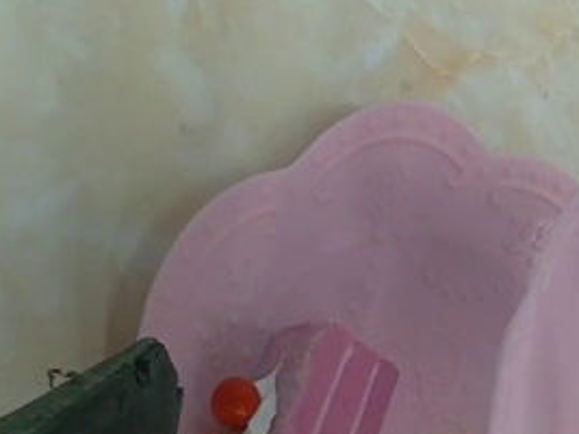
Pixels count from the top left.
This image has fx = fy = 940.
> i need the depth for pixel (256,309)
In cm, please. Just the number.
29.4
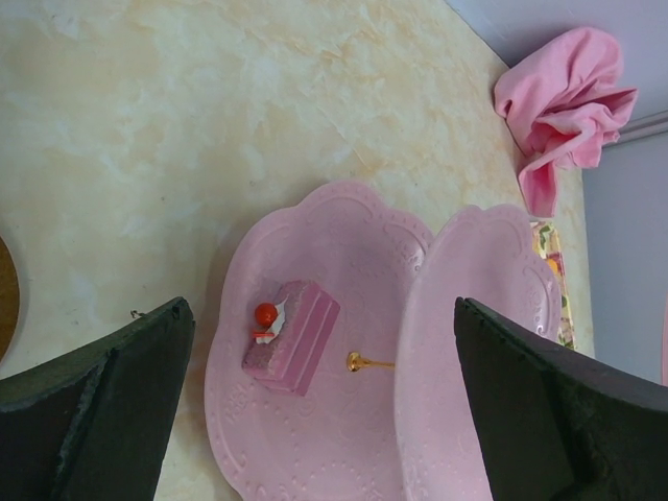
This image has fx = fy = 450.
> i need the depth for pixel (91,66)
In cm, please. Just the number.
23.6
